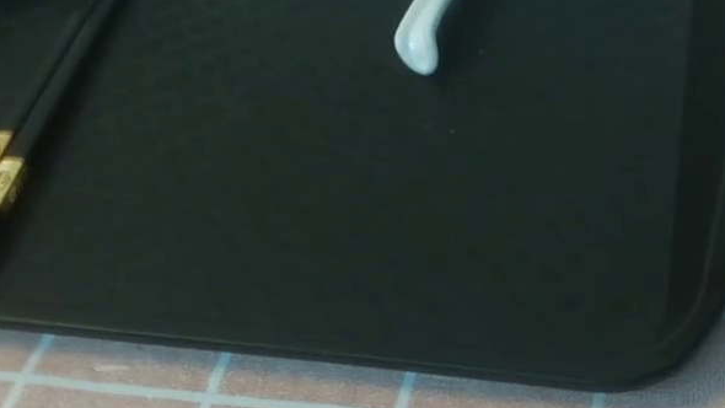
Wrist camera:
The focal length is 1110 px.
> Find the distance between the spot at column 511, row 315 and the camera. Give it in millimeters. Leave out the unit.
298
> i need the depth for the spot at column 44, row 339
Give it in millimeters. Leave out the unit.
331
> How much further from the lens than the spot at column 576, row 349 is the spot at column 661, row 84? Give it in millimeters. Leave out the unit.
65
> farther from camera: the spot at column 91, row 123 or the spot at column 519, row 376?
spot at column 91, row 123
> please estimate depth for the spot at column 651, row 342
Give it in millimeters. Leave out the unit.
281
